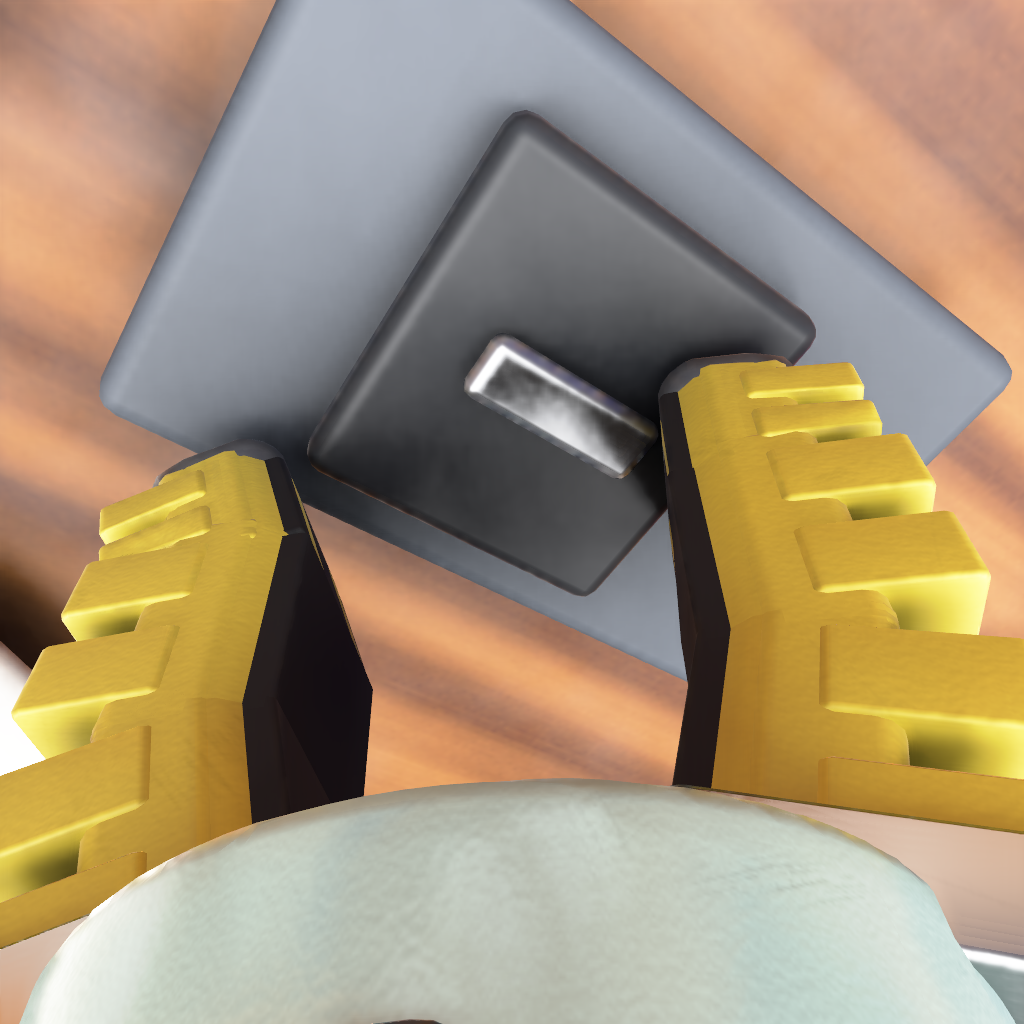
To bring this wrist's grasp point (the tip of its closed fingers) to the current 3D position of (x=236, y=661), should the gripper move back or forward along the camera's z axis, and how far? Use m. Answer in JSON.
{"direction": "back", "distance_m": 0.034}

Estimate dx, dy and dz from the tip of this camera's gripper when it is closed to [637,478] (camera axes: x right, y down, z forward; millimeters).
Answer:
(21, -8, 9)

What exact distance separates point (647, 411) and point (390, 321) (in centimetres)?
3.8

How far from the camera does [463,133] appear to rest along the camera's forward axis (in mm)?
107

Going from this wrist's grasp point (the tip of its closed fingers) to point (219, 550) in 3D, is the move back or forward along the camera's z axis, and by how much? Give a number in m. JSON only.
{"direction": "back", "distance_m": 0.021}

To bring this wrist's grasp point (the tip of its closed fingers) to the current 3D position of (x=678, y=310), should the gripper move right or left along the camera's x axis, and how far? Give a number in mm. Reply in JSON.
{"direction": "right", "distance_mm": 24}

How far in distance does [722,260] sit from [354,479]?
0.191 feet

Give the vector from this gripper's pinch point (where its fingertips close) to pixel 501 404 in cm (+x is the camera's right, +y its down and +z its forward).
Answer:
(0.1, -1.8, -0.5)

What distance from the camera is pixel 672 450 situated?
10.2 centimetres

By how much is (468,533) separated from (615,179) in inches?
2.13

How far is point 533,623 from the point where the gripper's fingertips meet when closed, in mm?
72

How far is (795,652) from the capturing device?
0.071m

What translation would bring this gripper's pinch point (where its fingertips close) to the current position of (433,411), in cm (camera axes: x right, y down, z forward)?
(-0.8, -1.7, -0.1)

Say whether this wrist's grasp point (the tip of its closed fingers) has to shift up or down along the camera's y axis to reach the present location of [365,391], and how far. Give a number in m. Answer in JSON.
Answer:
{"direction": "up", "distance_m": 0.019}

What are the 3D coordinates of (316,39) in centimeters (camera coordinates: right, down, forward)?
(-2.3, -5.5, 10.0)

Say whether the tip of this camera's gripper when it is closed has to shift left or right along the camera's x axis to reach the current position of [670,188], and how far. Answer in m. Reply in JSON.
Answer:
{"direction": "right", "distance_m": 0.023}

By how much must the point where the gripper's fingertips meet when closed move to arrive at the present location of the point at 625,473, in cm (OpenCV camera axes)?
(1.9, -0.9, 0.4)

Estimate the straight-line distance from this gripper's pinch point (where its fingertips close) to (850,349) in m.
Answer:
0.061

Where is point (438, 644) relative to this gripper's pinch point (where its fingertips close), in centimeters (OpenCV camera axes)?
(-1.4, 2.6, 7.0)

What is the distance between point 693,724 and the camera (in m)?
0.070
